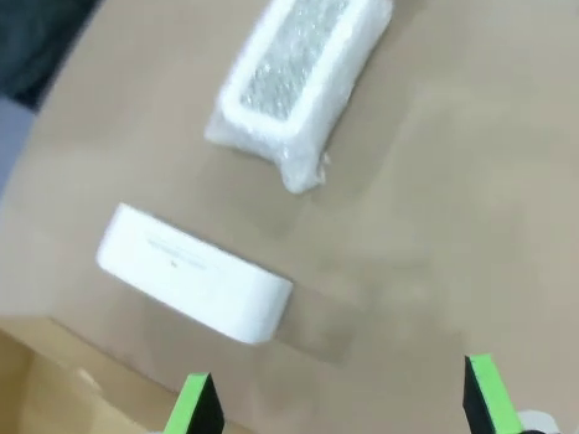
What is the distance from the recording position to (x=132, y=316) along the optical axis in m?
0.374

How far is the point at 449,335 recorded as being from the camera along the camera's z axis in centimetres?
31.6

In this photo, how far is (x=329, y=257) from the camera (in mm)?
345

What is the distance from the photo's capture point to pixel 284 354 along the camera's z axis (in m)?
0.341

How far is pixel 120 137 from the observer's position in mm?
404

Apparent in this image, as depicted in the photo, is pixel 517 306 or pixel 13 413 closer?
pixel 517 306

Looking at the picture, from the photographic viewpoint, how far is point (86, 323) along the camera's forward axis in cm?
38.4

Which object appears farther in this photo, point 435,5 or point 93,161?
point 93,161

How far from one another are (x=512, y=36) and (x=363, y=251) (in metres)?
0.231

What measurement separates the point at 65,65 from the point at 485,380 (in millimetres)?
495

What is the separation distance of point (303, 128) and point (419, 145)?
0.099 meters

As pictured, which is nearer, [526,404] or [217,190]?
[526,404]

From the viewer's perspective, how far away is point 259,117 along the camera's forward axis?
31.7cm

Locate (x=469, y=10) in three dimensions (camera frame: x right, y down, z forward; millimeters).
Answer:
(155, -188, 352)

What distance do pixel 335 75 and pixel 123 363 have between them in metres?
0.299

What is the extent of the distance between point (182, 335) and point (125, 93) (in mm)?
234

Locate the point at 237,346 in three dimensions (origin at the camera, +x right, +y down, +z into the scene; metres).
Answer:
(-0.043, 0.103, 0.350)

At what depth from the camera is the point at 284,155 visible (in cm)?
31.6

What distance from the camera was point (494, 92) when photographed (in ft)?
1.104

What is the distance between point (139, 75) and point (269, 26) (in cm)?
15.6

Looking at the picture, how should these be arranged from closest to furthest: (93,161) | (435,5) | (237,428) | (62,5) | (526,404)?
1. (526,404)
2. (237,428)
3. (435,5)
4. (93,161)
5. (62,5)

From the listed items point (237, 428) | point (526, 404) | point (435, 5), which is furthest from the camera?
point (435, 5)

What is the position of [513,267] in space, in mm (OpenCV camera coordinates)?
(171, 37, 313)
